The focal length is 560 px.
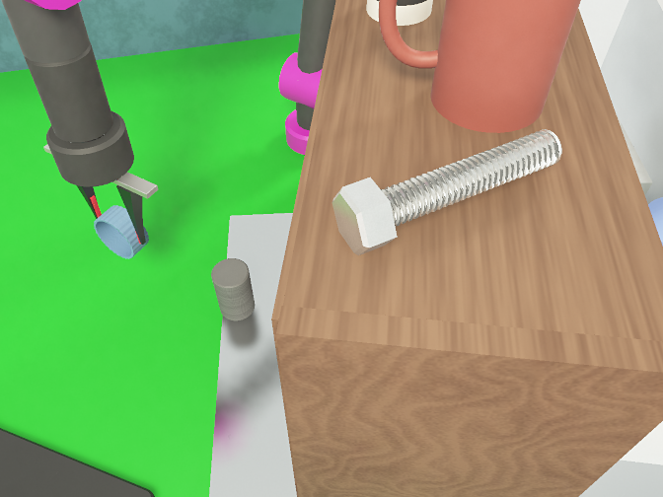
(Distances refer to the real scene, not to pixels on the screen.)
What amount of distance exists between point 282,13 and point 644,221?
0.85 metres

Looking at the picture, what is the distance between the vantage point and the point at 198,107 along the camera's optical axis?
0.89 meters

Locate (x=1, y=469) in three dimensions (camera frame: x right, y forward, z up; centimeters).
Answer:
(-30.9, 51.2, -20.7)

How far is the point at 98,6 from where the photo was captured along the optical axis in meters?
0.91

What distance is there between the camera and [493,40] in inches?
11.67

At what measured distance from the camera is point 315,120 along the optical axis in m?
0.35

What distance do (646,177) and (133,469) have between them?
1.672 ft

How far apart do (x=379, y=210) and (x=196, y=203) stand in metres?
0.54

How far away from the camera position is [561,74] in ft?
1.24

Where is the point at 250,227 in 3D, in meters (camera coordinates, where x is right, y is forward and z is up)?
(-0.106, 0.725, 0.028)

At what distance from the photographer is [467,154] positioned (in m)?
0.33

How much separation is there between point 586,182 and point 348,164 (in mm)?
128

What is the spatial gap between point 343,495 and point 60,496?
271 millimetres

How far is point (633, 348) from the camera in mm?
246

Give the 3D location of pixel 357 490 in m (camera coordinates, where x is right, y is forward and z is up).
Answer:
(0.018, 0.402, -0.172)

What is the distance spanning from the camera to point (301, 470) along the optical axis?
38.4 cm

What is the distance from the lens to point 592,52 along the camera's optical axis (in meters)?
0.39
